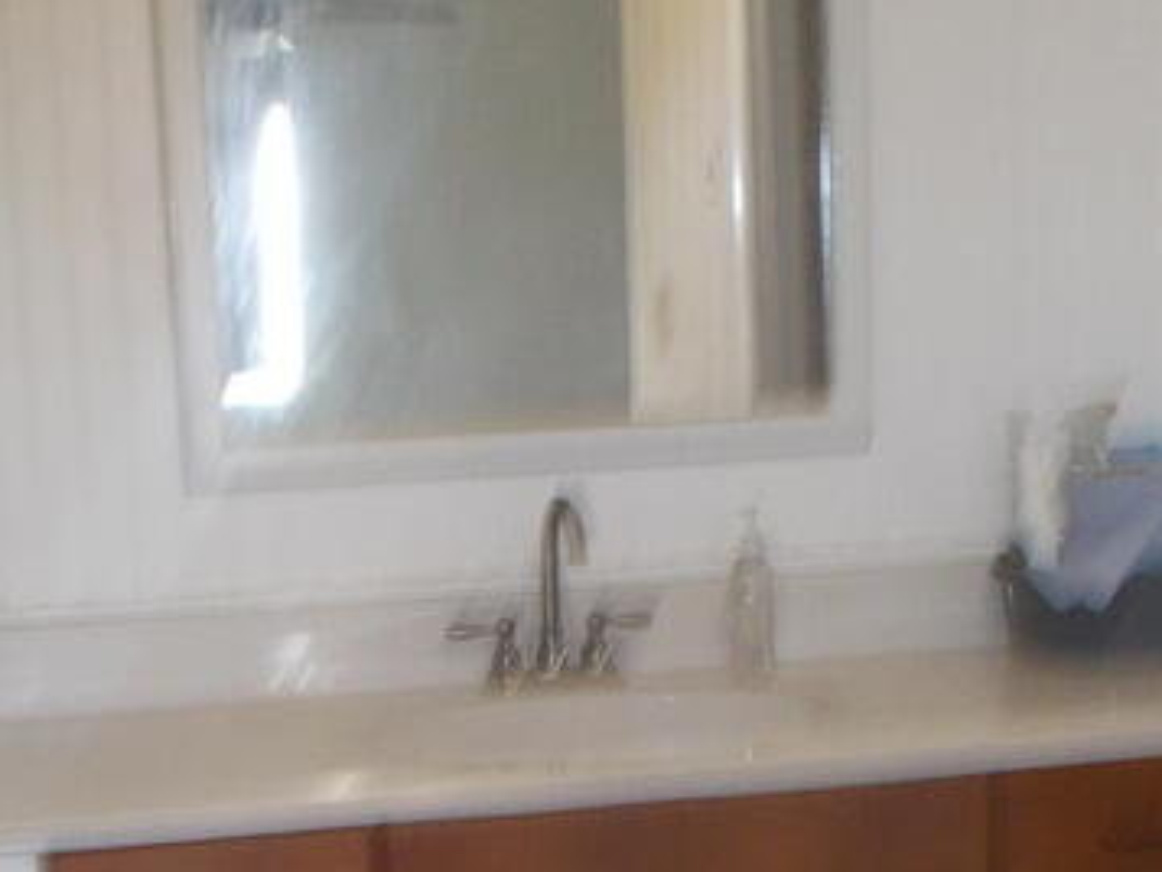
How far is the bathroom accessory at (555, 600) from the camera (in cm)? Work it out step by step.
Opposite edges: (572, 495), (453, 642)
Actual span ≈ 20.4 cm
Span in the image = √((572 - 453)² + (642 - 495)²) = 189 px
Focal length ≈ 2500 px
Depth = focal length · actual span / span in the image = 2500 · 20.4 / 189 = 269.8 cm
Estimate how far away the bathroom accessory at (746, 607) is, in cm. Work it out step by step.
Opposite edges: (749, 515), (749, 678)
Actual span ≈ 18.2 cm
Span in the image = 678 - 515 = 163 px
Depth = focal length · actual span / span in the image = 2500 · 18.2 / 163 = 279.1 cm
